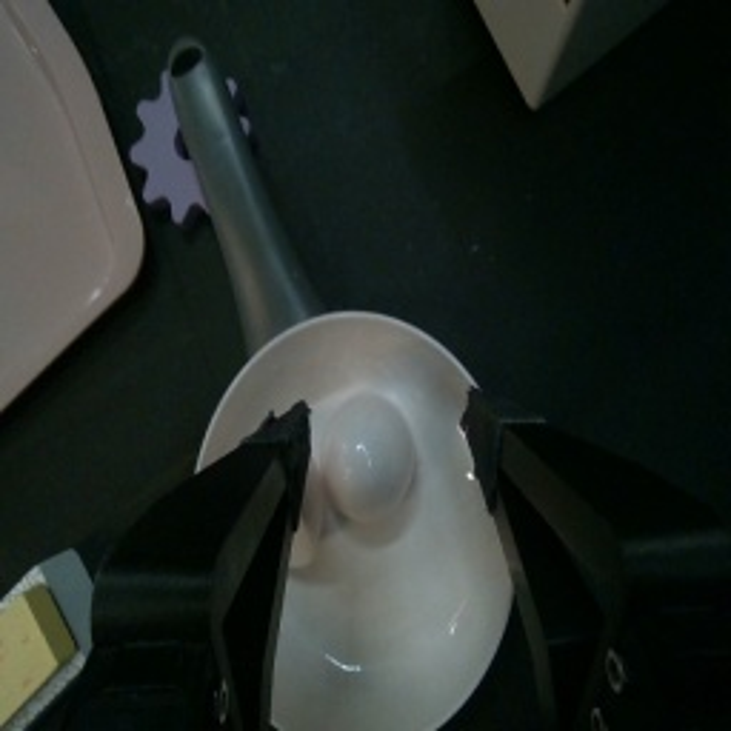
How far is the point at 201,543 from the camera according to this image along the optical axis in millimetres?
77

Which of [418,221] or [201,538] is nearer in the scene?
[201,538]

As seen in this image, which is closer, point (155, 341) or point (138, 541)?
point (138, 541)

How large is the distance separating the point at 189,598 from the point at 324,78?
20.8 cm

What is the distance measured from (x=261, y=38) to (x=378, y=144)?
76mm

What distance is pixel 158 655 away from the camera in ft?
0.231

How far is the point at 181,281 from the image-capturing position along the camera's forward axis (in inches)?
8.74

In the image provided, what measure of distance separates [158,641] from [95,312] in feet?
0.608

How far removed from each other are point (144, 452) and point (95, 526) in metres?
0.038

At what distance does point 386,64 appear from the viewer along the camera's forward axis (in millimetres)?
223

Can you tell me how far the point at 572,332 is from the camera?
0.208 metres

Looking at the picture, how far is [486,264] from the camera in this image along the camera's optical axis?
0.699 feet

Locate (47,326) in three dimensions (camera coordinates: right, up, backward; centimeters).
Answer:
(-15.8, 1.5, -22.0)

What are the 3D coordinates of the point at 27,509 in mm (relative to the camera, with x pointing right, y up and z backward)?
(-173, -55, -227)

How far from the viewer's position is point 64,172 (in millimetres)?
223

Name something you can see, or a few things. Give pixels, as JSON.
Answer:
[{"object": "purple gear", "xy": [172, 144]}, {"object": "white ladle", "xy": [358, 501]}]

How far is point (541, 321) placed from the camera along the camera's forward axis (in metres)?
0.209
